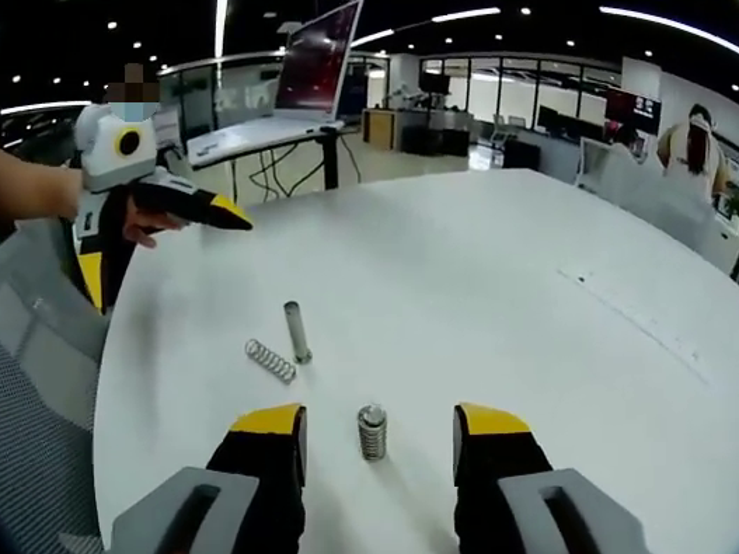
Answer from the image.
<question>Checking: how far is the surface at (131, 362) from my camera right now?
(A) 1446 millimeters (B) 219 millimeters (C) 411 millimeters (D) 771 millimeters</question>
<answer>B</answer>
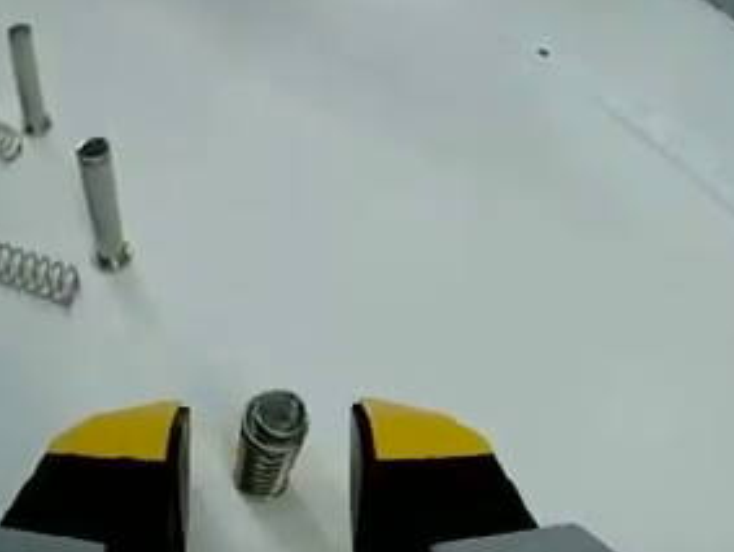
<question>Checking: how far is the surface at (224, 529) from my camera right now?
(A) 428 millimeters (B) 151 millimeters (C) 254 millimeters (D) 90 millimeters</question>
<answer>B</answer>
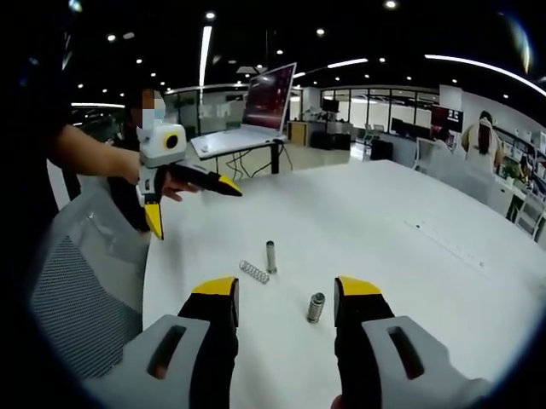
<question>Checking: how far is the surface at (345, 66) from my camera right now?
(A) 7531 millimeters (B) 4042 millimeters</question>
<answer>B</answer>
